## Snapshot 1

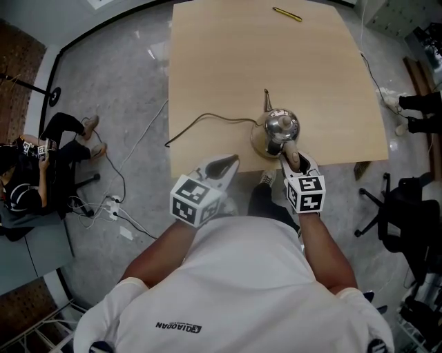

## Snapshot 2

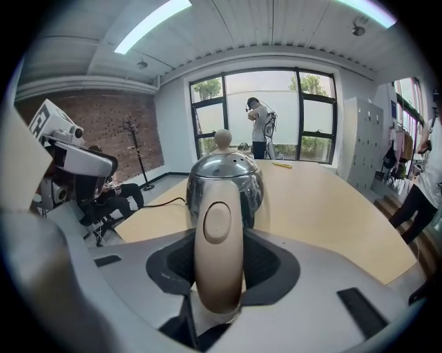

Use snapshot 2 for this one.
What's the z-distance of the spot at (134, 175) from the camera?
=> It's roughly 7.0 feet from the lens.
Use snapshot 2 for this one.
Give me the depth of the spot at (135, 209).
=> Close to 4.9 feet.
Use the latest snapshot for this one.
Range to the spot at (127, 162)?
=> 6.3 feet or so.
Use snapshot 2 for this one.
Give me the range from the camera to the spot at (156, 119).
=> Approximately 8.3 feet.
